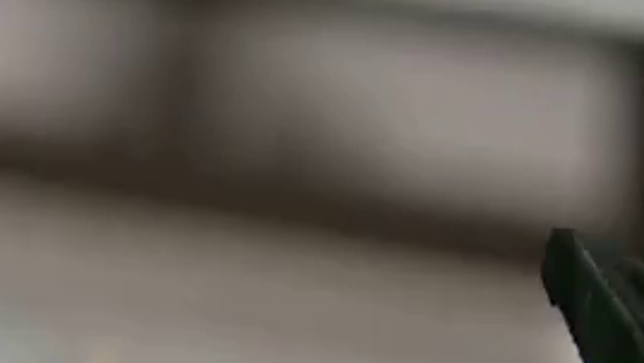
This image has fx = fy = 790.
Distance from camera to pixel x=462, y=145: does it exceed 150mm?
yes
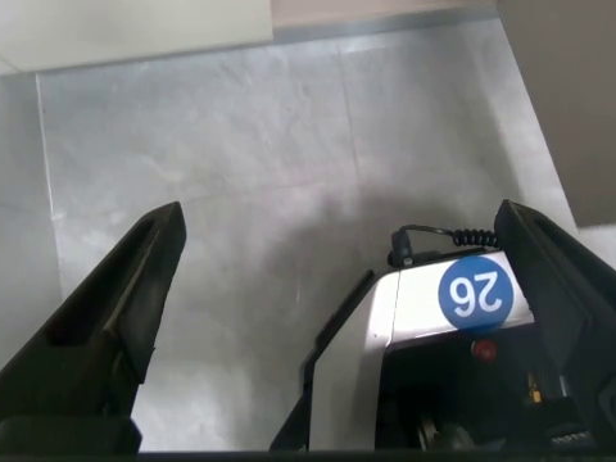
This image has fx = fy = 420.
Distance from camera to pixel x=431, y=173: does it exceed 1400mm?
no
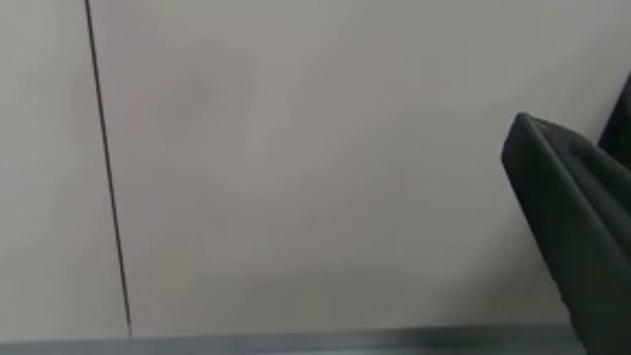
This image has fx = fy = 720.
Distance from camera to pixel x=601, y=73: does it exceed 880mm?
no
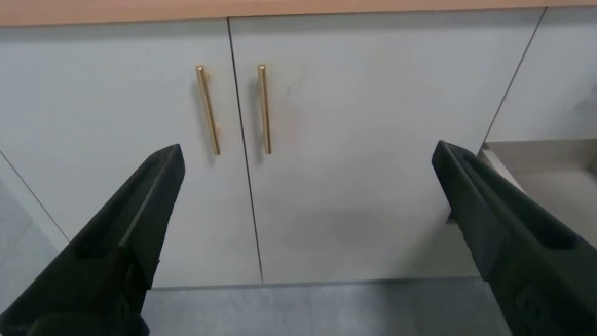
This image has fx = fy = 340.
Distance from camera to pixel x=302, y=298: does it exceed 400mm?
yes
